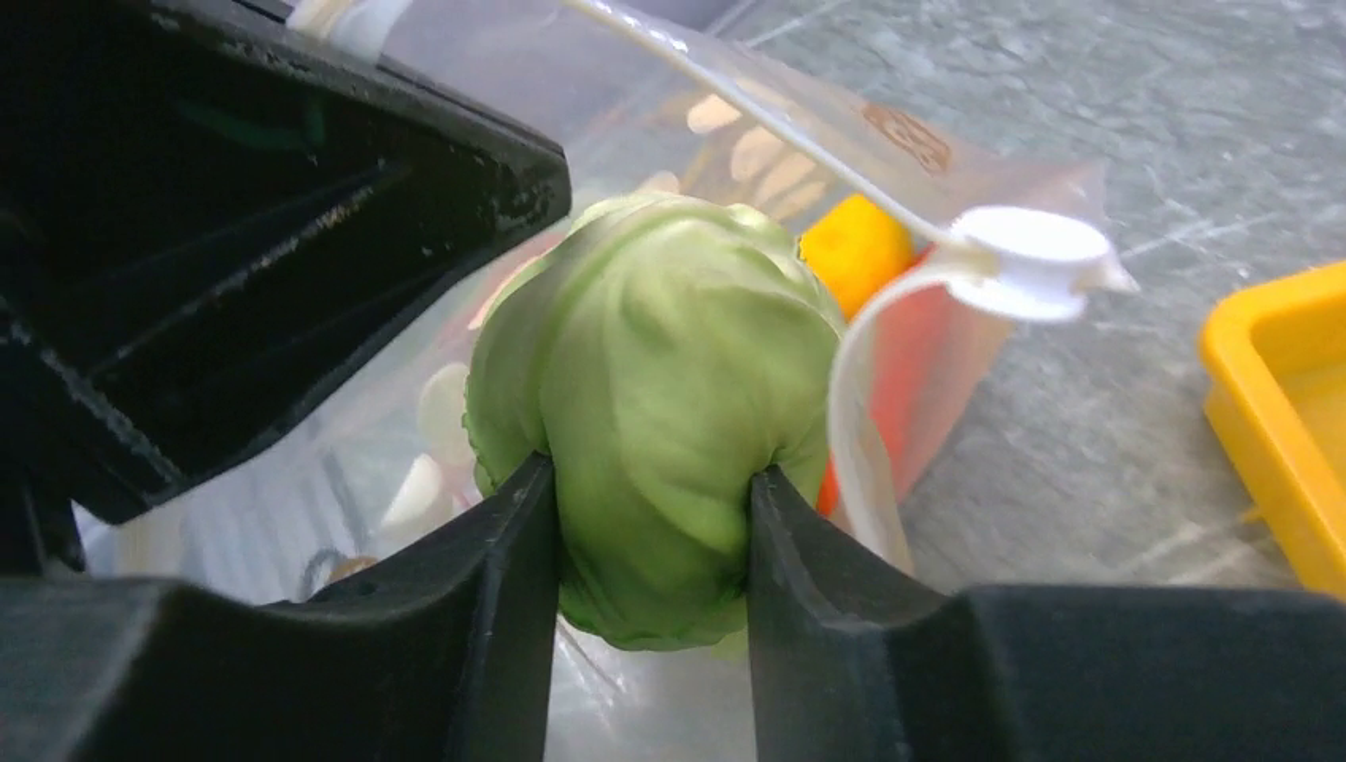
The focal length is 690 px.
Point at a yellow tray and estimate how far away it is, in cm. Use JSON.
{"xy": [1273, 340], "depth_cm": 22.4}
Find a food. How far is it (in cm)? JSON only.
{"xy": [661, 334], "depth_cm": 11.8}
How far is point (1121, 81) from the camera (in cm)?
33.4
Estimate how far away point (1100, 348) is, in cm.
28.8
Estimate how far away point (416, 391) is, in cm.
40.5
